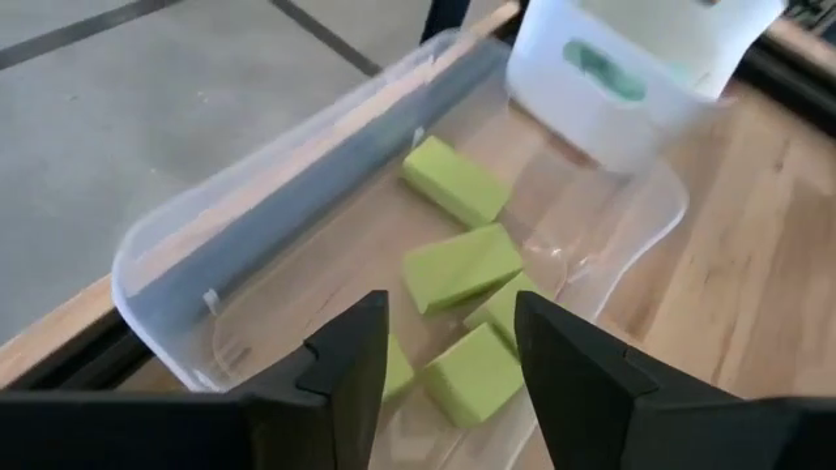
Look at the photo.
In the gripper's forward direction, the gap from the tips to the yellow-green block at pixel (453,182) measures 13.9 centimetres.
